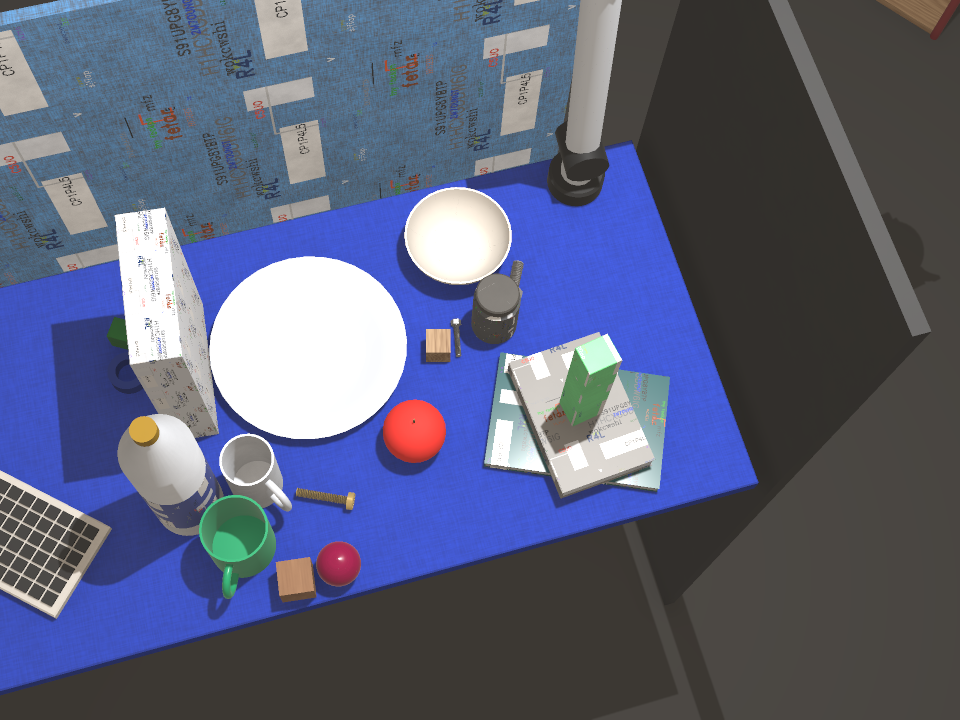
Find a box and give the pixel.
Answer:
(590, 379)

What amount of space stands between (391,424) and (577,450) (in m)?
0.245

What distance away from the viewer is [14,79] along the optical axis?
182.5 cm

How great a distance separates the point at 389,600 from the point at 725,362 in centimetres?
99.7

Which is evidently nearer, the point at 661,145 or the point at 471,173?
the point at 661,145

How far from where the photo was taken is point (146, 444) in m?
1.440

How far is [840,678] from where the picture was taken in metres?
2.539

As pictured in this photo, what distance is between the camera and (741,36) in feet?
4.911

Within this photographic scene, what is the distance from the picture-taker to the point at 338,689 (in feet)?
8.182

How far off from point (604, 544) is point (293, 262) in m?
1.056

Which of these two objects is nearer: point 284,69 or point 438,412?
point 438,412

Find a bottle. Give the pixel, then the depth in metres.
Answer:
[168,471], 1.485 metres

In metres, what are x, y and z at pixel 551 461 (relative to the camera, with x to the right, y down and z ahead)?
(0.093, 0.132, 1.722)

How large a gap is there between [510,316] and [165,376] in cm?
46.1

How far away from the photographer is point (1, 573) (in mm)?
1668

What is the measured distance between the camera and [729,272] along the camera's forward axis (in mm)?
1733

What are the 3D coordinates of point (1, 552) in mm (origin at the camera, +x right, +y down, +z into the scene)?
(-608, 245, 1681)

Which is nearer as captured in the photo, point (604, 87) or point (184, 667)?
point (604, 87)

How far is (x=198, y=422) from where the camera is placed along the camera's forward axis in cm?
170.6
